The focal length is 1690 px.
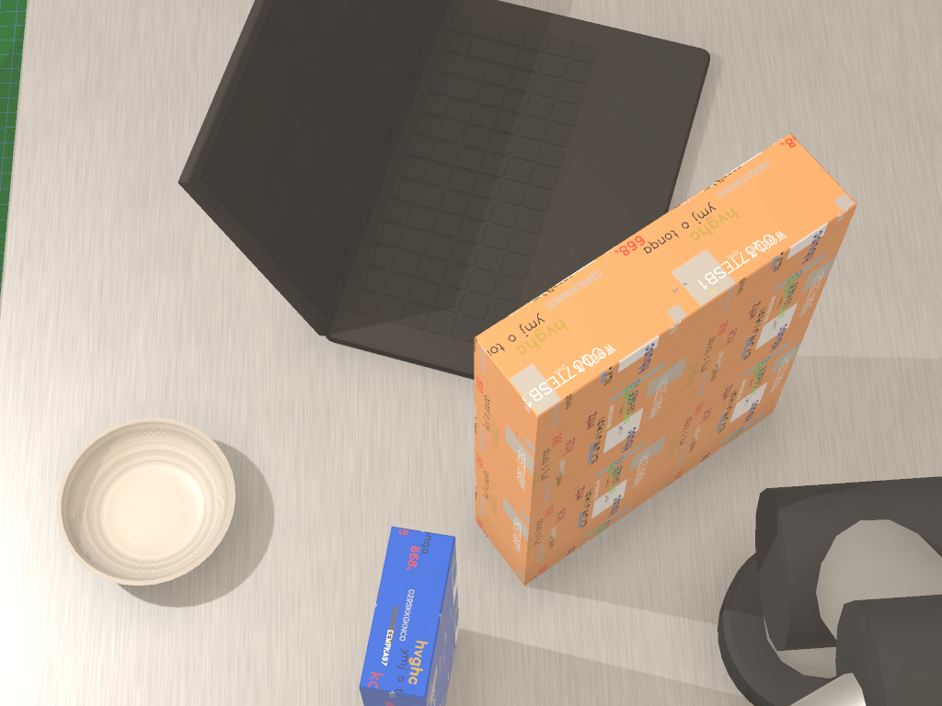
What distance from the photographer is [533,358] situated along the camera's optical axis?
0.862 meters

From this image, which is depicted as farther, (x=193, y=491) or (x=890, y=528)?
(x=193, y=491)

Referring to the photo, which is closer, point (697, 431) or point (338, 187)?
point (697, 431)

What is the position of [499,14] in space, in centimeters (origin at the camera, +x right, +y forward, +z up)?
(2.2, 128.6, 25.8)

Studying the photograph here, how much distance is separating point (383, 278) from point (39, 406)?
0.831ft

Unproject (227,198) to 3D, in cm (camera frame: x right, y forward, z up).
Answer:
(-15.3, 106.1, 9.7)

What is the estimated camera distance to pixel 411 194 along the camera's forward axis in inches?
47.97

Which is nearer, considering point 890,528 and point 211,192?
point 890,528

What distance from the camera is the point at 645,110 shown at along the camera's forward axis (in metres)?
1.249

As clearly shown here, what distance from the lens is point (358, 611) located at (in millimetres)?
1101

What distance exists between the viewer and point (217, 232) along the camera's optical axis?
4.006 feet

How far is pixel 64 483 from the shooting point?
1110 mm

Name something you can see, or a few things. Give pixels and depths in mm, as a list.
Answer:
- bowl (145, 501): 1130 mm

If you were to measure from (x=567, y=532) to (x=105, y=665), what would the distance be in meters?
0.309

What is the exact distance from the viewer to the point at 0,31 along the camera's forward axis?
2.368m

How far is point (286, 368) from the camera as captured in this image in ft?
3.855

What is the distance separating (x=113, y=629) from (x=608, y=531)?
33.0 cm

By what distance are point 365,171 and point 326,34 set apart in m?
0.106
